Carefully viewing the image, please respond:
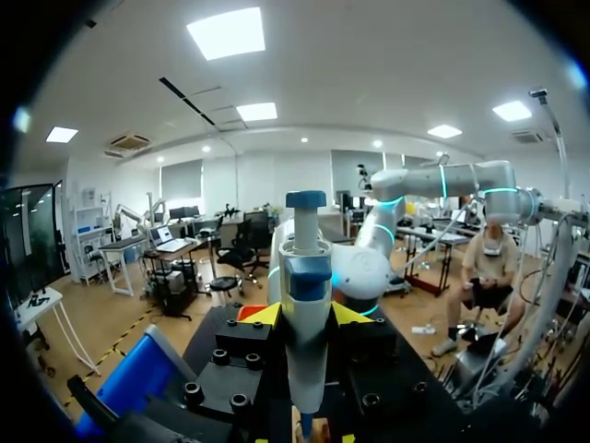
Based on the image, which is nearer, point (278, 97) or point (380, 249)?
point (380, 249)

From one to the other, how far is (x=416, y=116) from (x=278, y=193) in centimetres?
385.2

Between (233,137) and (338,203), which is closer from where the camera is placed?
(233,137)

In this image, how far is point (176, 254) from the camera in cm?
163.6

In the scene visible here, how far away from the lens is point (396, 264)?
3.23 m

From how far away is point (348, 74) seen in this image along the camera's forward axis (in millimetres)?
1675

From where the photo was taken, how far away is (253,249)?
8.991 feet

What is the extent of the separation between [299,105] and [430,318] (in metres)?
3.32

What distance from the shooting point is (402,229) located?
251.7 cm

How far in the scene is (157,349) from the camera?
17.5 cm

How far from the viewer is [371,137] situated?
12.499ft

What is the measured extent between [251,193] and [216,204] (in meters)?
1.07

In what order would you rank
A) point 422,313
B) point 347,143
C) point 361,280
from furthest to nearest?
point 347,143
point 422,313
point 361,280

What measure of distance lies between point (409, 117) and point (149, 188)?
6762 millimetres

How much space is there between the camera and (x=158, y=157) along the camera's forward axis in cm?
362.4

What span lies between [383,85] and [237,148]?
3.73m

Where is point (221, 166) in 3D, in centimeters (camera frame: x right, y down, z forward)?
(-232.6, -180.1, 493.3)

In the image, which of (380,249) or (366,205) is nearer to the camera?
(380,249)

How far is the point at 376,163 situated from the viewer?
5393 mm

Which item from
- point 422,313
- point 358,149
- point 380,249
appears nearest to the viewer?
point 380,249

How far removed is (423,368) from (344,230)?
5.07 metres

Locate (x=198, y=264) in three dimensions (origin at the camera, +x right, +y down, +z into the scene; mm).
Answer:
(-2062, 651, 3376)

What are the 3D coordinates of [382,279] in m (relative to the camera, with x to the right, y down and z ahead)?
(0.124, 0.077, 0.291)
